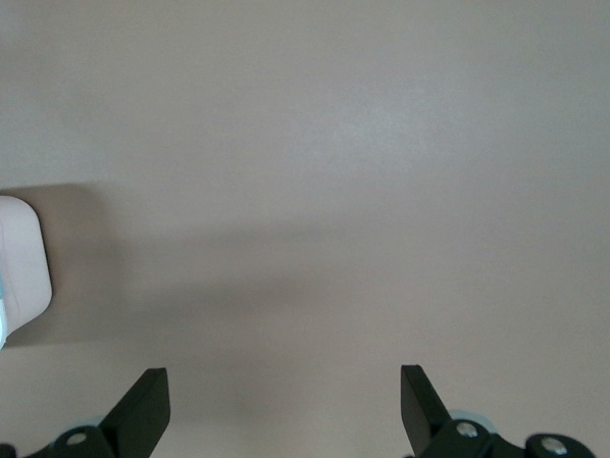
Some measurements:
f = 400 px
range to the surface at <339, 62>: 58 centimetres.
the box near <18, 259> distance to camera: 55 centimetres.
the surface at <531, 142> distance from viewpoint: 58 centimetres.
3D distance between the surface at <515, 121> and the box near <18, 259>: 74 centimetres.
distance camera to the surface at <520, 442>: 64 centimetres.
